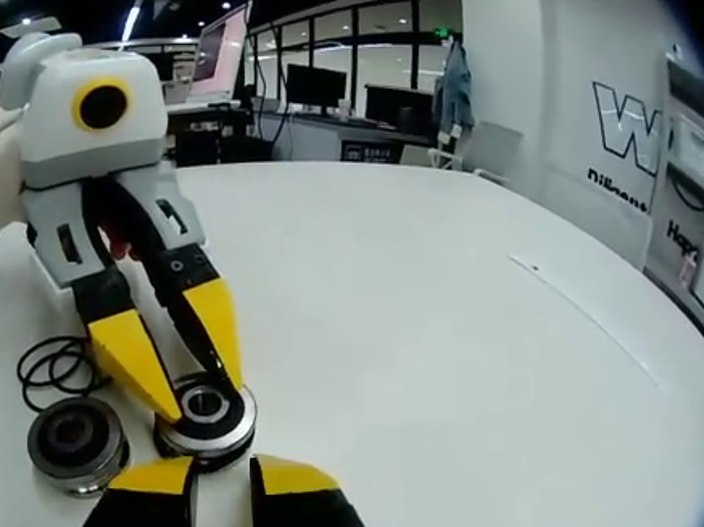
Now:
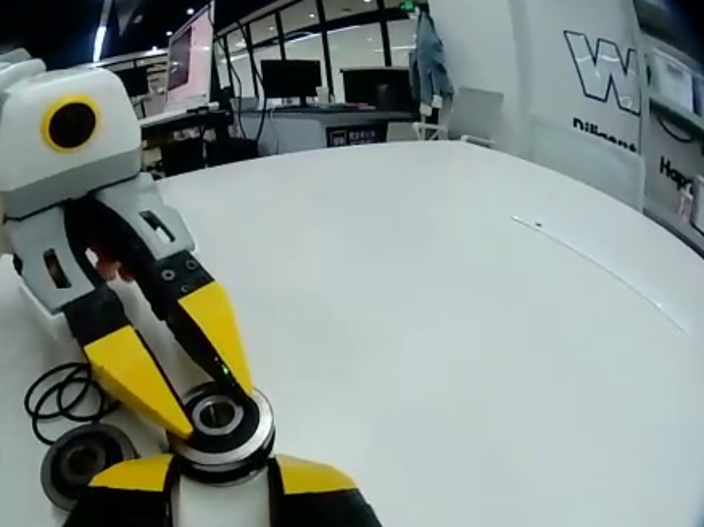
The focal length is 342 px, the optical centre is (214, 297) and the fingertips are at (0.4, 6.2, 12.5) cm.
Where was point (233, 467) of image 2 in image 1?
[214, 455]
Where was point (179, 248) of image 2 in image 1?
[190, 241]
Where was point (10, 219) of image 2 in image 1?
[28, 189]
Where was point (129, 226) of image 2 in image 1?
[145, 212]
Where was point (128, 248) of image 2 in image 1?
[141, 235]
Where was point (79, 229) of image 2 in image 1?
[95, 208]
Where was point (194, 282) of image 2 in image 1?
[200, 276]
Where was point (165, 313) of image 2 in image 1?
[168, 301]
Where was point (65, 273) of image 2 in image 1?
[77, 249]
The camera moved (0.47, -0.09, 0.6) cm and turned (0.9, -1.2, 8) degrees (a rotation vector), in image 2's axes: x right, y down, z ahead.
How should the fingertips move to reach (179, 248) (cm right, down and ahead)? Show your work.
Match in image 1: (190, 241)
Lens distortion: small
Without the rotation = (190, 241) rotated by (-0.9, 1.2, -8) degrees = (190, 250)
Shift in x = 190 - 179 = 11 px
Pixels from centre = 190 - 214 = -24 px
Depth = (focal length × move right - pixels from centre × move ahead) / shift = (342 × 0.47 - (-24) × 0.6) / 11 = (160.74 - (-14.4)) / 11 = 175.14 / 11 = 15.9 cm
Right of the camera = (x - centre x) × depth / focal length = (179 - 214) × 15.9 / 342 = -1.6 cm
Down from the camera = (y - centre y) × depth / focal length = (248 - 297) × 15.9 / 342 = -2.3 cm
Offset = (right, down, depth) - fingertips = (-1.6, -2.3, 15.9) - (0.4, 6.2, 12.5) = (-2.0, -8.5, 3.4) cm
Between the fingers? no
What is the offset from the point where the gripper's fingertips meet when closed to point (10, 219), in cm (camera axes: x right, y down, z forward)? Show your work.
Match in image 1: (28, 189)
Lens distortion: too large to triangulate
Estimated depth ≈ 13.8 cm
Right of the camera ≈ -9.7 cm
Down from the camera ≈ -3.7 cm
Offset = (right, down, depth) - fingertips = (-9.7, -3.7, 13.8) - (0.4, 6.2, 12.5) = (-10.1, -9.9, 1.3) cm
Between the fingers? no
